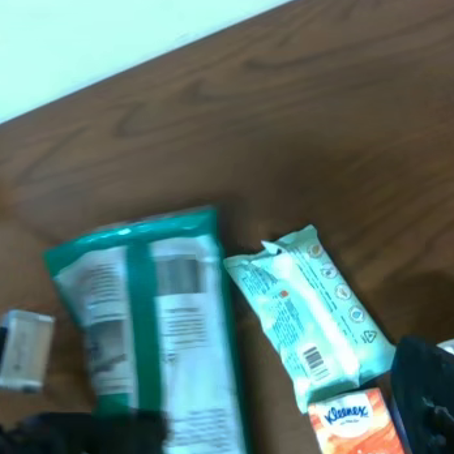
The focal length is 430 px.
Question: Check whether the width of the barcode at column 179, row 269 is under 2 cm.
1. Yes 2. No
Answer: 2.

